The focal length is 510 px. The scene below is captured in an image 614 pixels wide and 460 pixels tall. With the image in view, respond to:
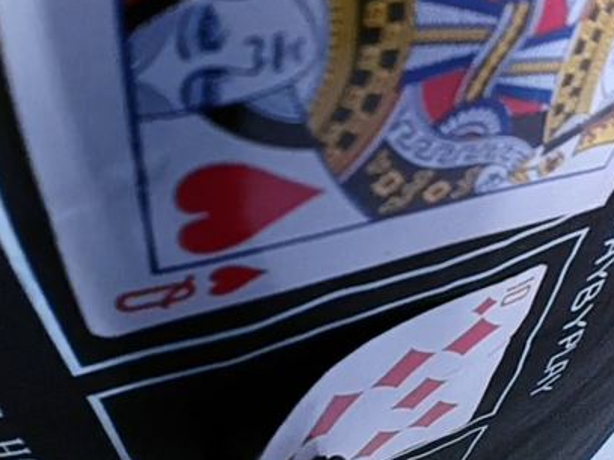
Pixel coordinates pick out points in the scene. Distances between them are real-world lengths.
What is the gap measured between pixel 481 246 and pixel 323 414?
0.130 feet

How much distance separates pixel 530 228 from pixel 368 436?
5.6 cm

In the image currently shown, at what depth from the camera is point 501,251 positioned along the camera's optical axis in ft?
0.261

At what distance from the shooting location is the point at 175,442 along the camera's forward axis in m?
0.077

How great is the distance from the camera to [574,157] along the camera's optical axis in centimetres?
6.6

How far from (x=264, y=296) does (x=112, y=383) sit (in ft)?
0.076

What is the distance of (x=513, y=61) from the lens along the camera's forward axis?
0.048 m

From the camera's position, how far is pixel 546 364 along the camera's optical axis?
130mm

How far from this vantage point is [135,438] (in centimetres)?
7.2

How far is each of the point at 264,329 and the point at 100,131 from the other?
0.037 m

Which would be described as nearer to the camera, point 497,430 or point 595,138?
point 595,138

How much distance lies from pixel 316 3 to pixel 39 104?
0.074ft

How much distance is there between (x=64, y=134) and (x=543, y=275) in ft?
0.293

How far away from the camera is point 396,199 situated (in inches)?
2.23

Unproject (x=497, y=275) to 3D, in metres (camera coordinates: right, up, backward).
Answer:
(0.033, -0.008, -0.084)

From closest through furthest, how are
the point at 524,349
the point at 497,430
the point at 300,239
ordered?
1. the point at 300,239
2. the point at 524,349
3. the point at 497,430

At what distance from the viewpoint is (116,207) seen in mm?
42

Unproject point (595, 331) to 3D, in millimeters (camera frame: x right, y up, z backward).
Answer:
(85, -30, -133)

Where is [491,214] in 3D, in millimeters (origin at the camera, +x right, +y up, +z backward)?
(25, 2, -68)

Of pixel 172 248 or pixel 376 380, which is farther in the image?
pixel 376 380

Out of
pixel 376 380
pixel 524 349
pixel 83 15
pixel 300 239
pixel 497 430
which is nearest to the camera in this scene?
pixel 83 15

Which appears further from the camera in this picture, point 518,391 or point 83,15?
point 518,391

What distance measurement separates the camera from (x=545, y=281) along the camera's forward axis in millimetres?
96
